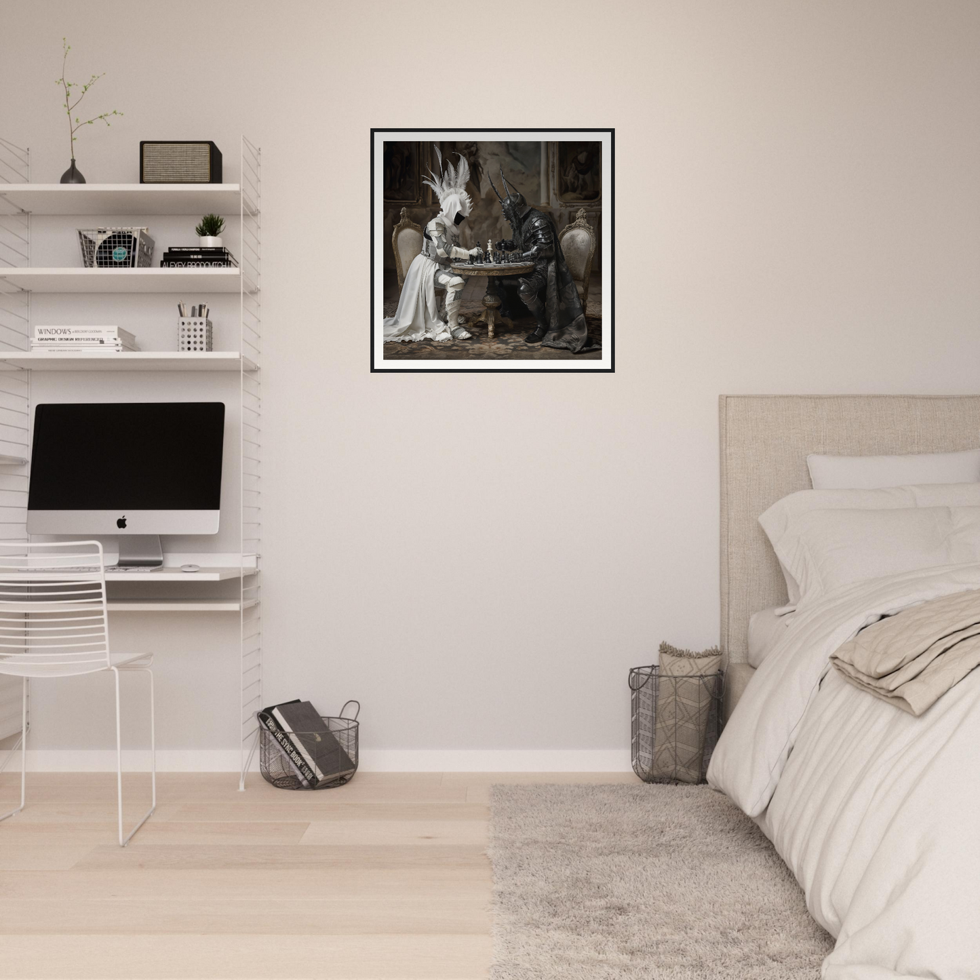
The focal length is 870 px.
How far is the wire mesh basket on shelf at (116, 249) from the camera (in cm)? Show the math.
Endpoints: (80, 247), (153, 247)
True size: about 25.3 cm
Size in the image = 153 - 80 = 73 px
Distance from the camera = focal length * true size / size in the image = 870 * 25.3 / 73 = 301.5 cm
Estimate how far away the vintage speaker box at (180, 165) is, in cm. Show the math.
Endpoints: (139, 162), (222, 162)
True size: about 28.2 cm
Size in the image = 222 - 139 = 83 px
Distance from the camera = focal length * true size / size in the image = 870 * 28.2 / 83 = 295.6 cm
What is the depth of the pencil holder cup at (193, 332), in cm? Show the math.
Endpoints: (177, 334), (212, 334)
True size: about 12.3 cm
Size in the image = 212 - 177 = 35 px
Distance from the camera = focal length * true size / size in the image = 870 * 12.3 / 35 = 305.7 cm
